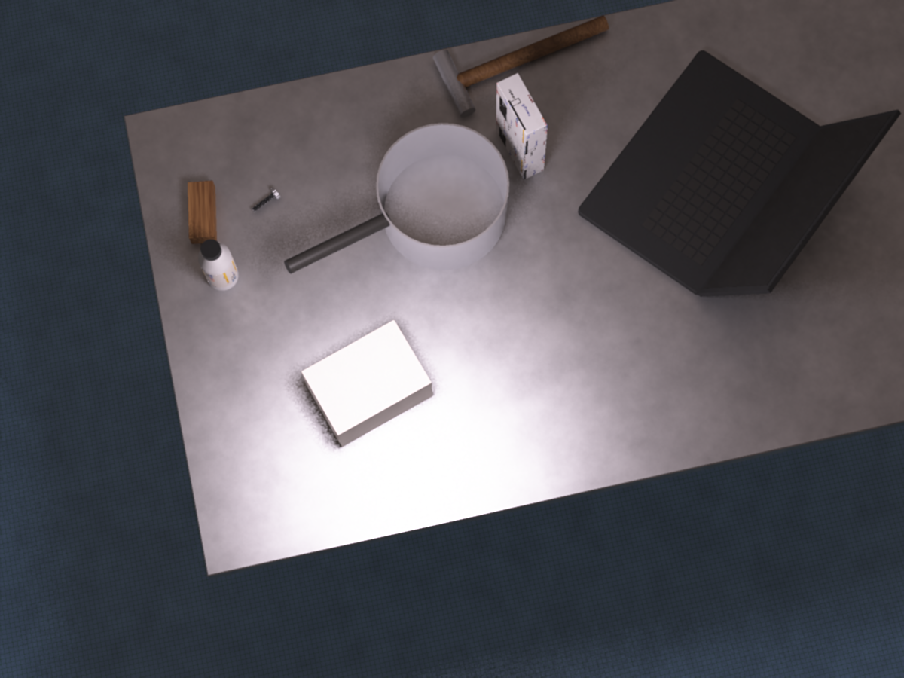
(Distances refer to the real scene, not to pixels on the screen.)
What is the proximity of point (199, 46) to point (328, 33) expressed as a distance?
27.3 centimetres

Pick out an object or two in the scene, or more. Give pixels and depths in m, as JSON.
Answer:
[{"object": "pot", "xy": [433, 200], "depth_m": 2.760}, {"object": "bottle", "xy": [218, 265], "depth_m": 2.635}]

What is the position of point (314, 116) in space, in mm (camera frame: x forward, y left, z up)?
(2808, 219, 354)

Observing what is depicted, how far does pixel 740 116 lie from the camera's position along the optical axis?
278.0 cm

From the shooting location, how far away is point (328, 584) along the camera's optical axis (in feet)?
11.160

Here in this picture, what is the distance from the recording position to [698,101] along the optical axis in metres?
2.790

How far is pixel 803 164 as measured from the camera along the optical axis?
271.8cm

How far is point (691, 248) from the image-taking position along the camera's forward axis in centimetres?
272.0

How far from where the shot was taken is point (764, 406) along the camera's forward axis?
2.661 m

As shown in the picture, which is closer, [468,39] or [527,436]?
[527,436]

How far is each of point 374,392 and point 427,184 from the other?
37.1 cm

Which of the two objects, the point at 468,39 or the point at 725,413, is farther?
the point at 468,39

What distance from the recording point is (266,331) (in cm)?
270.9

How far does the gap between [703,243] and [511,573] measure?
0.946 m

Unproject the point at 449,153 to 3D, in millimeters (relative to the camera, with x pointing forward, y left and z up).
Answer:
(2775, 4, 292)

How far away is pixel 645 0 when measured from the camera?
373.8cm

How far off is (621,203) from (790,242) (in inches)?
12.08
